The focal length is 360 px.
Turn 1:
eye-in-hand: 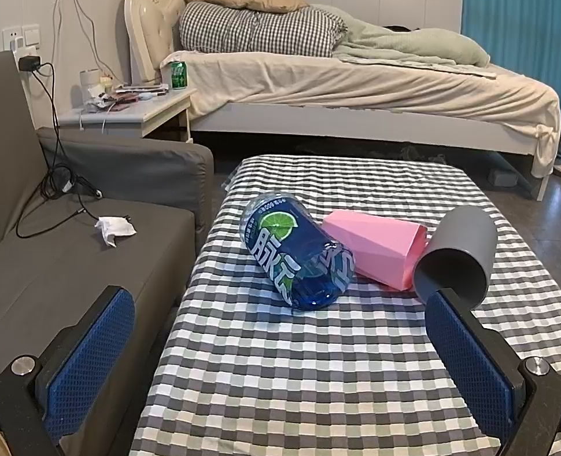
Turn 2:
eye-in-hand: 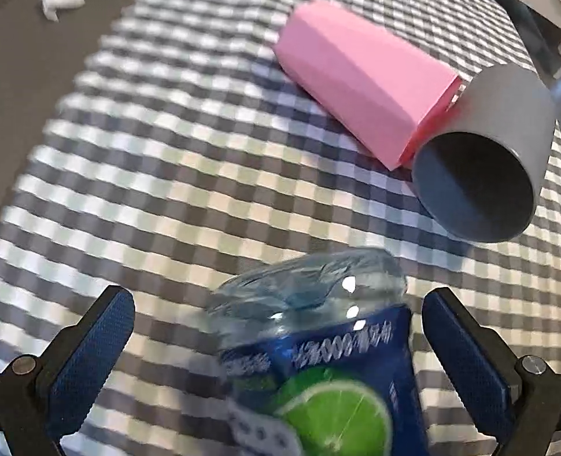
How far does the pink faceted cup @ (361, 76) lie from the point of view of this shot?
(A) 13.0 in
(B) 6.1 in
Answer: (B)
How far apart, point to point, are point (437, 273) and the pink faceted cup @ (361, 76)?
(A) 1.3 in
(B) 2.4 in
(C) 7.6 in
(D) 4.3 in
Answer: (D)
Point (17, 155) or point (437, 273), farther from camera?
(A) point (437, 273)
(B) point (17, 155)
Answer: (B)
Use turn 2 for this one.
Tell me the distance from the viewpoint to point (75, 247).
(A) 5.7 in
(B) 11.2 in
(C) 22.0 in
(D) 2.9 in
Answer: (A)
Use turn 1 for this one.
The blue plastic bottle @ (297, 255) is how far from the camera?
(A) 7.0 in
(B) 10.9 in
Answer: (B)
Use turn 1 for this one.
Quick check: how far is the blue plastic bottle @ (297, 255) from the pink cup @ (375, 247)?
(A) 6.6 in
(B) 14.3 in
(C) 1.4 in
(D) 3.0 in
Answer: (D)
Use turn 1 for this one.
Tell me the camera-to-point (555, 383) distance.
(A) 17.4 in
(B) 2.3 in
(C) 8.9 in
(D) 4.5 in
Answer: (B)
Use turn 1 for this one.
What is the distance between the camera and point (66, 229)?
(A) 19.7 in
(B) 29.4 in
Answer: (B)
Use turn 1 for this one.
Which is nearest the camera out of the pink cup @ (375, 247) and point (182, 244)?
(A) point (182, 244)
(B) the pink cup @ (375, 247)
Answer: (B)
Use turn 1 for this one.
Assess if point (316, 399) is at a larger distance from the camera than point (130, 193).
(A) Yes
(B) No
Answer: (B)
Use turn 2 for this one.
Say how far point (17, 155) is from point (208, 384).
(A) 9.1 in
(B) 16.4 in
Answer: (B)
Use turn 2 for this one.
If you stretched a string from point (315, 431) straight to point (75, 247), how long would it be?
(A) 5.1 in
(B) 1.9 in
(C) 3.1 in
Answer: (A)
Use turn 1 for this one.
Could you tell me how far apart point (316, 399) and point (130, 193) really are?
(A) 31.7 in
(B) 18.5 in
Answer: (A)
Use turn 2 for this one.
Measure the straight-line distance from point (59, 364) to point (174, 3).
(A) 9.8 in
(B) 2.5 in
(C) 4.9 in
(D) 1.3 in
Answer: (A)
